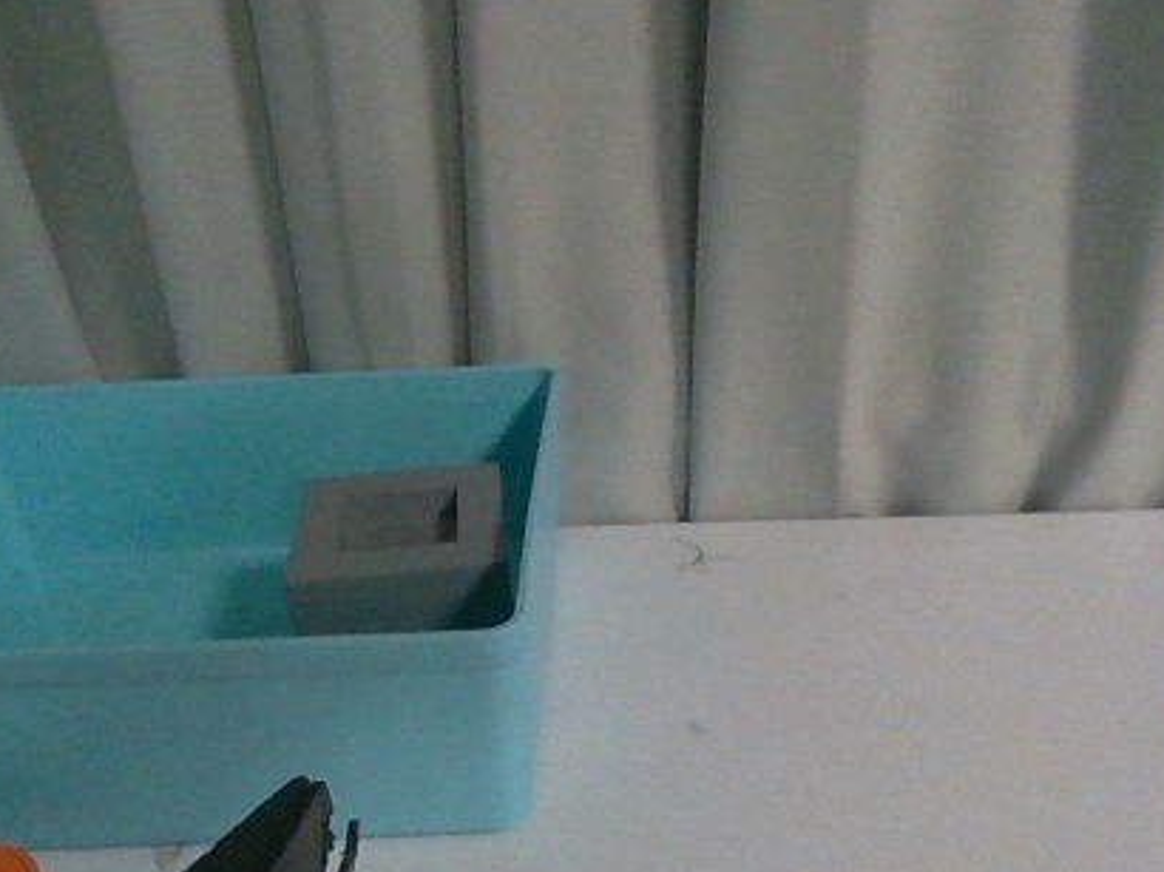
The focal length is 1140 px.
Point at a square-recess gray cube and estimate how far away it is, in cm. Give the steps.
Pixel: (396, 549)
Endpoints: (287, 561), (502, 543)
Size in pixels = sqrt((502 - 287)^2 + (561 - 543)^2) = 216 px
True size ≈ 8.7 cm
Distance = focal length * true size / size in pixels = 1140 * 8.7 / 216 = 45.9 cm
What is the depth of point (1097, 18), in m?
0.499
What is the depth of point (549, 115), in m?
0.511
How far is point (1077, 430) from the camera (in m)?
0.615
